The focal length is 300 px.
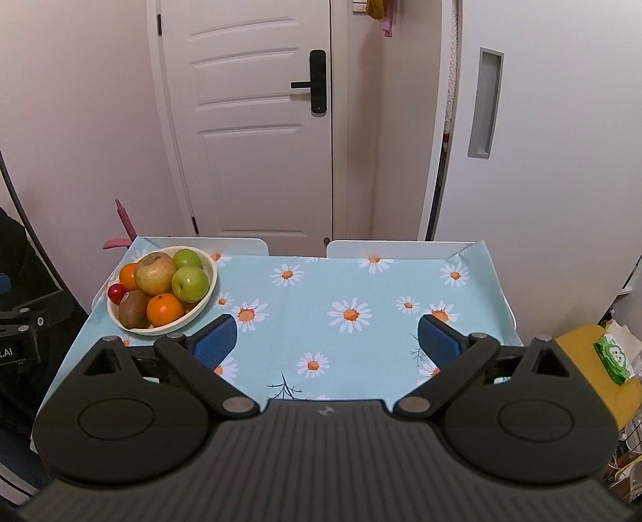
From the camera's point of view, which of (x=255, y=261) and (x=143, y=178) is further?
(x=143, y=178)

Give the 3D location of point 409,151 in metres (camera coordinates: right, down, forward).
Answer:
(0.193, -0.215, 0.635)

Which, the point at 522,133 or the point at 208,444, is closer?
the point at 208,444

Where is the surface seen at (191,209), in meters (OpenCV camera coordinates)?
(-0.713, -0.199, 1.493)

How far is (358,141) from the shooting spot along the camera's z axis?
4.087ft

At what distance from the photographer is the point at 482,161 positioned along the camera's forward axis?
473 mm

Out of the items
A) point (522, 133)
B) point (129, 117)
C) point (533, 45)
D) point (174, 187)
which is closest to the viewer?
point (533, 45)

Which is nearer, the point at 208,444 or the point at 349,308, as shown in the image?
the point at 208,444

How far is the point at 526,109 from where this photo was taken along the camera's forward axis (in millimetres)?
401

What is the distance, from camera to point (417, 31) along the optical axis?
461 mm

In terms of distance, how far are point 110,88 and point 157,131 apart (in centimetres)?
38.9

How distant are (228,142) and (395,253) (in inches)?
41.94

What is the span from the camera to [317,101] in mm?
1134

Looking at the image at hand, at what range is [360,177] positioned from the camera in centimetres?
134.7

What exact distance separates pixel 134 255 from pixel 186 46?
1.056 metres

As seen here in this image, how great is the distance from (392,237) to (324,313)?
1.711 ft

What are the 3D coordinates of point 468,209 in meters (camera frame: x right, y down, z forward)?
(0.278, -0.072, 0.530)

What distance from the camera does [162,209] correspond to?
51.56 inches

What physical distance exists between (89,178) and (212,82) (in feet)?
2.170

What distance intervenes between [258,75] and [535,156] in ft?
3.533

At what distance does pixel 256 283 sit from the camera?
0.477 metres

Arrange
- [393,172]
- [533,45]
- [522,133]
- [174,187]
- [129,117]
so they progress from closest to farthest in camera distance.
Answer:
[533,45]
[522,133]
[393,172]
[129,117]
[174,187]

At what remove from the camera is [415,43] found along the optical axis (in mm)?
491
